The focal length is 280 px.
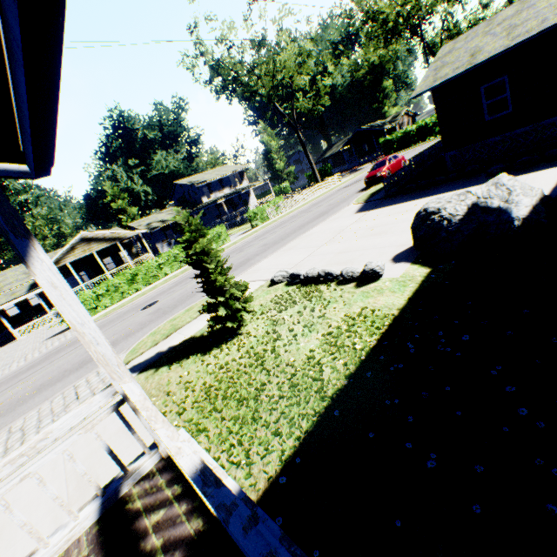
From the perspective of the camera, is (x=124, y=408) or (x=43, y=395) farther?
(x=43, y=395)

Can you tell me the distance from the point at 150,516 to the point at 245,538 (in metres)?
2.22

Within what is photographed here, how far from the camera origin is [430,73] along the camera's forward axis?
15.3 m

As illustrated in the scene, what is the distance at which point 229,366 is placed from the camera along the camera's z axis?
21.1 feet

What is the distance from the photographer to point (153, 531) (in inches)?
98.0

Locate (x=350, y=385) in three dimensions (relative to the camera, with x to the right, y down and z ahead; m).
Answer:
(1.13, 1.68, 4.39)

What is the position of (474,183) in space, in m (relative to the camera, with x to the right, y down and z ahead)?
(8.47, -4.11, 12.02)

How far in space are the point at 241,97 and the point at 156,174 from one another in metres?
34.9

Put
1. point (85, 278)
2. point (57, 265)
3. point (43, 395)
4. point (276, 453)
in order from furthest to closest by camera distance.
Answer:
point (85, 278) → point (57, 265) → point (43, 395) → point (276, 453)

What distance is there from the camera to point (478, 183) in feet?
38.8

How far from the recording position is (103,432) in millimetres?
6121

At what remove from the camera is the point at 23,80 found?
163 centimetres

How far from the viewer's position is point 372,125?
57719 mm

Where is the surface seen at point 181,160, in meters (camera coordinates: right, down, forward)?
(-19.07, -23.17, 54.72)

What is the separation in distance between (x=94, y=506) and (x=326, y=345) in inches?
161

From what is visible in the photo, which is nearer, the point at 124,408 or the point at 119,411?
the point at 119,411

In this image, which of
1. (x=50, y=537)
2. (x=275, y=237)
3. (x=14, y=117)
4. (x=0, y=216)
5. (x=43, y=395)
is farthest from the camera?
(x=275, y=237)

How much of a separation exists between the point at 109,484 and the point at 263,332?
4626mm

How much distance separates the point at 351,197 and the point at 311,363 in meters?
19.7

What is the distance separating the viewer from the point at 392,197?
16.1m

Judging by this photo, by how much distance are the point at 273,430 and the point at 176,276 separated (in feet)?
62.7

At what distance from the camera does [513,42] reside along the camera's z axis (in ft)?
37.7

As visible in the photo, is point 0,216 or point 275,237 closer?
point 0,216
